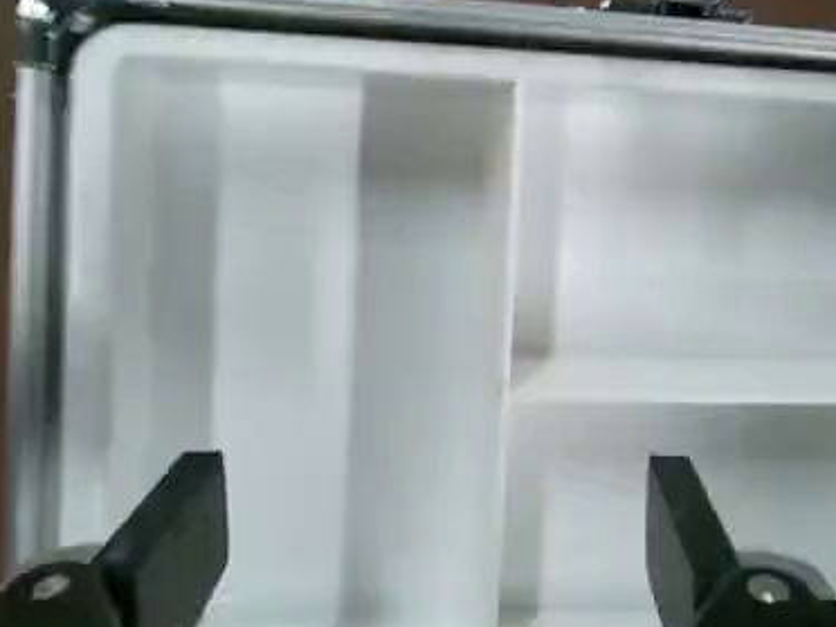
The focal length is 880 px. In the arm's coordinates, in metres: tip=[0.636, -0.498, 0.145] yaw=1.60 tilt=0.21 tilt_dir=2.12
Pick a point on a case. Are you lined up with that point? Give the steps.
Case: pixel (446, 259)
Spot straight below the gripper: (415, 403)
Error right in the image ≈ 0.007 m
Error up in the image ≈ 0.035 m
Image right, in the arm's axes = (cos(yaw), sin(yaw)) = (cos(1.60), sin(1.60)) = (-0.029, 1.000)
Image up, in the arm's axes = (-sin(yaw), cos(yaw)) = (-1.000, -0.029)
Move = error right · image right + error up · image up = 0.007 · (-0.029, 1.000) + 0.035 · (-1.000, -0.029) = (-0.035, 0.006) m
Target = tip + move = (0.636, -0.498) + (-0.035, 0.006) = (0.601, -0.492) m
Length of the move = √((-0.035)² + 0.006²) = 0.036 m
Lined up (within 0.02 m)? 0.036 ≥ 0.02, so no
